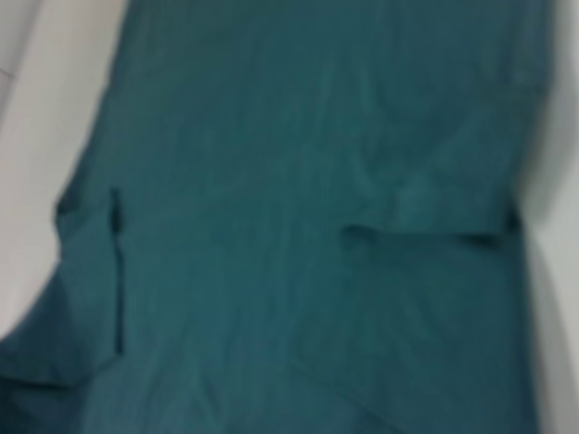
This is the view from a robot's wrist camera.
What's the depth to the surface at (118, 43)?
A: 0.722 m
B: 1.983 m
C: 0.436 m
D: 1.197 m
A
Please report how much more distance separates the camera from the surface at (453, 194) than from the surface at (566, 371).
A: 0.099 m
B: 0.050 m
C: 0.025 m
B
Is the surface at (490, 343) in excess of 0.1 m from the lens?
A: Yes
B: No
A
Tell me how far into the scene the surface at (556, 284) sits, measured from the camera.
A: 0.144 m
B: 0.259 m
B
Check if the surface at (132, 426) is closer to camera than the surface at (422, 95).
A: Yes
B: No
B
